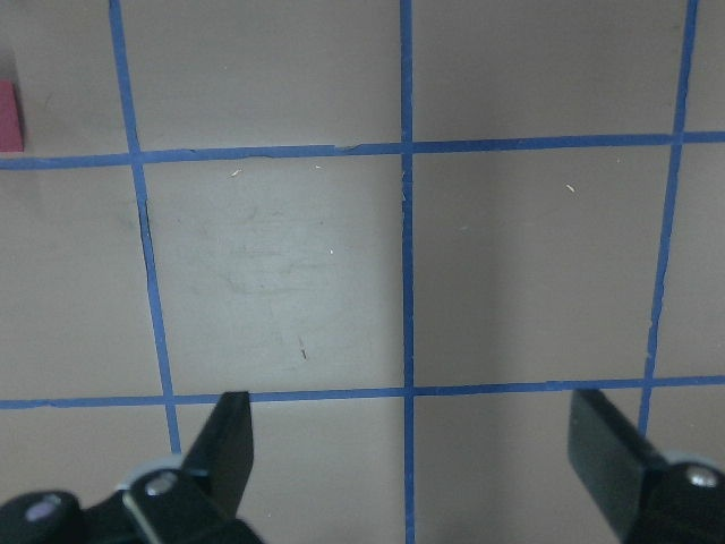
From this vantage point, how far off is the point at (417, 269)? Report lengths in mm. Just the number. 498
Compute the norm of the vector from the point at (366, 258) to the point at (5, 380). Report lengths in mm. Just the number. 379
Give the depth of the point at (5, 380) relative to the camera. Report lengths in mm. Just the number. 522
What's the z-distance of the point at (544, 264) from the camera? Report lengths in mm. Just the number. 498
